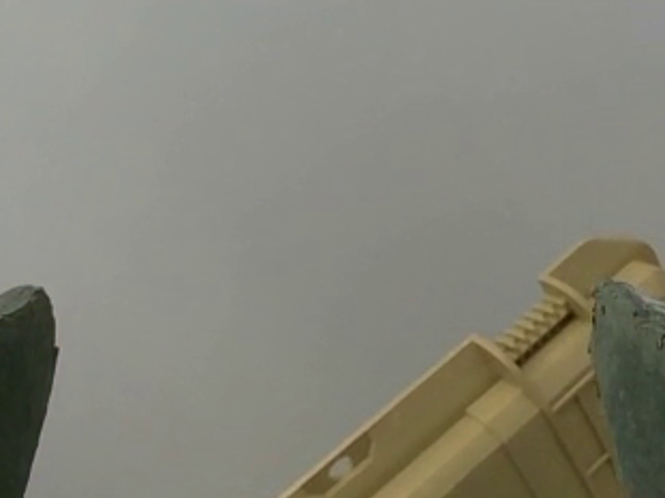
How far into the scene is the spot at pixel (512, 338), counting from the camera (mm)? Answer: That's 512mm.
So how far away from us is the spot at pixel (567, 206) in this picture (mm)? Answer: Approximately 774mm.
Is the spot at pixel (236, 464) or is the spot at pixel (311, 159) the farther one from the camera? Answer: I think the spot at pixel (236, 464).
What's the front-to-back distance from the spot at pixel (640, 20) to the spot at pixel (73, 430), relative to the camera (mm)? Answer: Something like 330mm.
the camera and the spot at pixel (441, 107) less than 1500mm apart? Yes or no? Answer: yes
